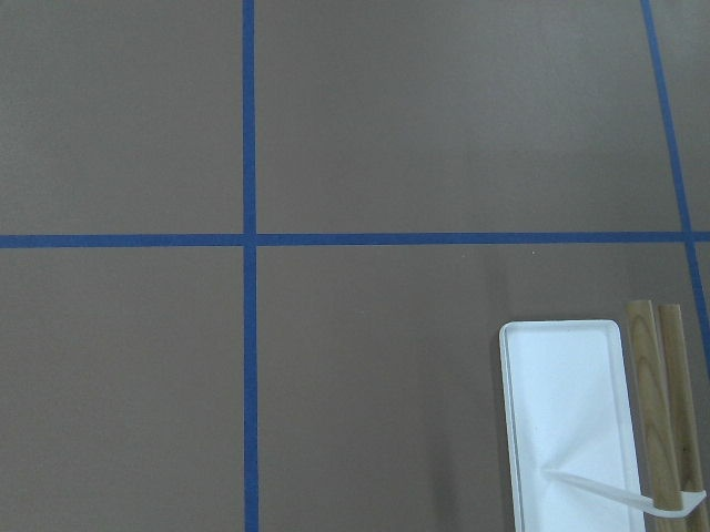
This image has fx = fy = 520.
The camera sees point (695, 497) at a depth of 31.6 centimetres.
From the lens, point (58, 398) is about 37.5 centimetres away.
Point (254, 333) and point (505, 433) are 21.8 centimetres apart.
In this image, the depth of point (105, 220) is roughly 40.6 centimetres.
